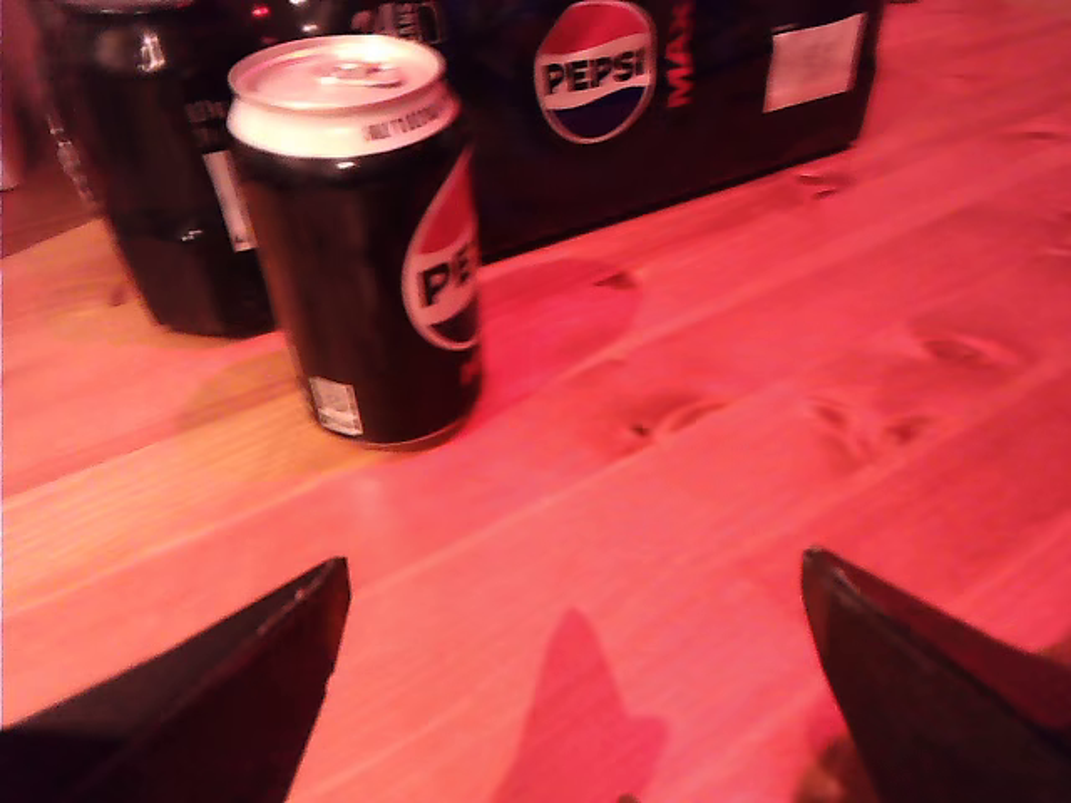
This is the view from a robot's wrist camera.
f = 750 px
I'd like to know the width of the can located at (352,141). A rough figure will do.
It's about 6 centimeters across.

